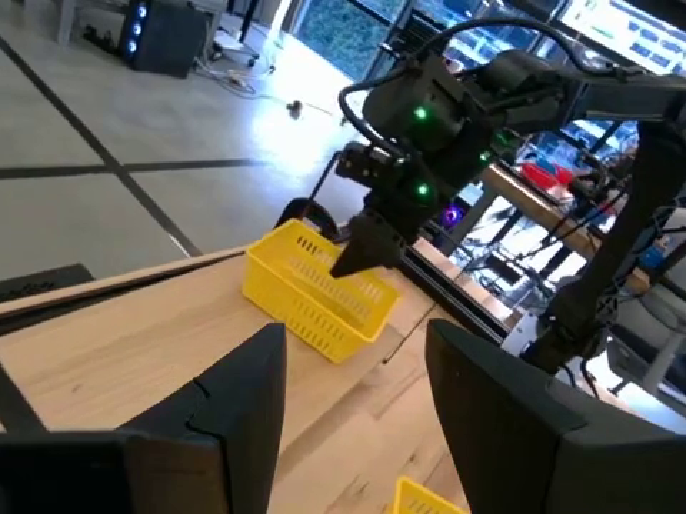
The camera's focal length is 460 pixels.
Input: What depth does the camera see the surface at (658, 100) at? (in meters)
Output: 0.466 meters
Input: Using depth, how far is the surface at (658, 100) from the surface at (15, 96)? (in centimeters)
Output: 270.7 centimeters
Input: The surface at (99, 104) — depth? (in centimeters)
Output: 258.1 centimeters
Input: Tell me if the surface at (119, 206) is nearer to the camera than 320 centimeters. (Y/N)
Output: Y
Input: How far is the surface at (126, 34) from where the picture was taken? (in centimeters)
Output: 318.5 centimeters
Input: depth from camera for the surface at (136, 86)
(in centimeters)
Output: 302.8 centimeters
